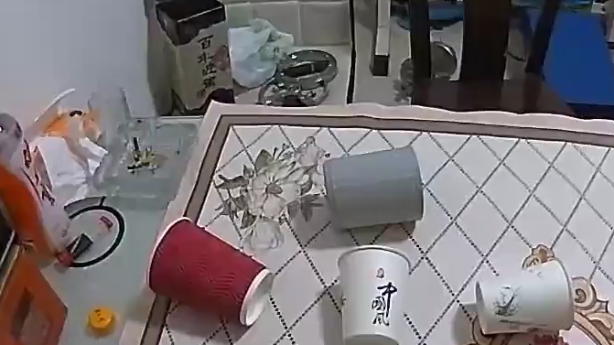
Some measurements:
Compared with the red ribbed cup @ (x=202, y=272), which side edge of the frame is the grey cup @ (x=370, y=189) closer to, right or left?
Options: right | left
right
Using the usual image convention with the origin at the top-left corner, which has a greater row index: the red ribbed cup @ (x=202, y=272) or the grey cup @ (x=370, y=189)?
Options: the grey cup | the red ribbed cup
the red ribbed cup
If the grey cup @ (x=370, y=189) is dragged toward the red ribbed cup @ (x=202, y=272), which side of the grey cup @ (x=370, y=189) trails, left or right?
Options: left | right
right
